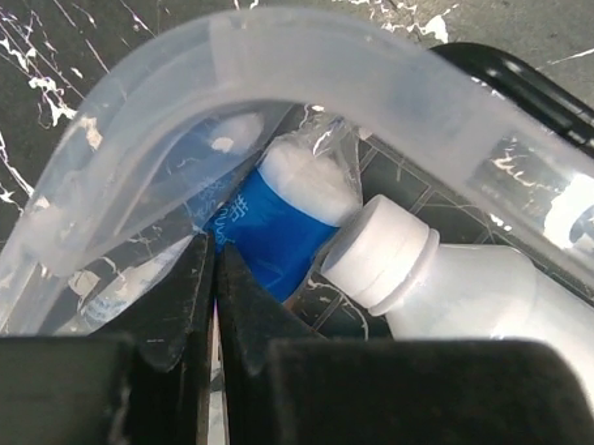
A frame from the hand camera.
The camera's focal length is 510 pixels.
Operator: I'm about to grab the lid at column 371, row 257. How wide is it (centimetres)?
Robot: 2.0 centimetres
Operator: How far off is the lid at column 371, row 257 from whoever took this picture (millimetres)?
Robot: 135 millimetres
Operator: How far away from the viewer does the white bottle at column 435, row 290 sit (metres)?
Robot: 0.130 metres
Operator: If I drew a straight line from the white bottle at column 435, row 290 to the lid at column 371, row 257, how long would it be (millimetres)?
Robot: 18 millimetres
